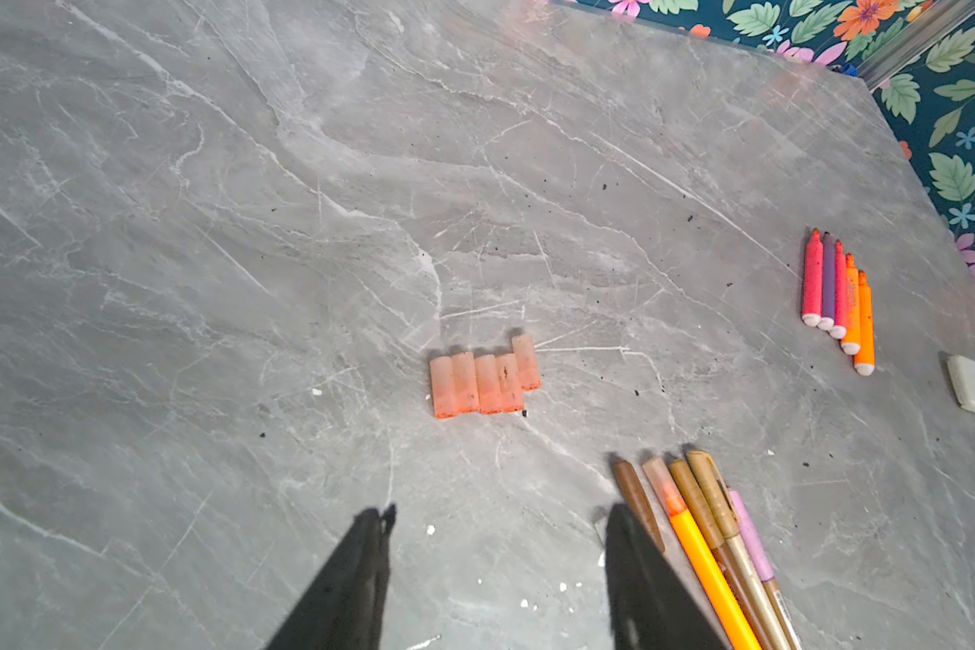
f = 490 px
How far do I need to slide sideways to line up with the orange pen at (x=690, y=536)? Answer in inches. Leave out the unit. Positive means right.
5.1
How much do I need to move up or down, in my own frame, to center the gripper on the orange pen at (x=690, y=536)? Answer in inches. Leave out the unit. Count down as positive.
9.0
How deep is the pen cap at (x=656, y=470) relative to the fingertips, in the gripper's pointing direction? Answer in inches. Leave out the unit.
7.3
Compute the distance along the gripper's forward axis from the finger tips to the orange pen at (x=690, y=536). Answer in inches. Leave out the unit.
6.2
Lateral shift needed to align the end effector with the pen cap at (x=656, y=470)? Answer in inches. Leave out the unit. Use signs: + is right.
4.3
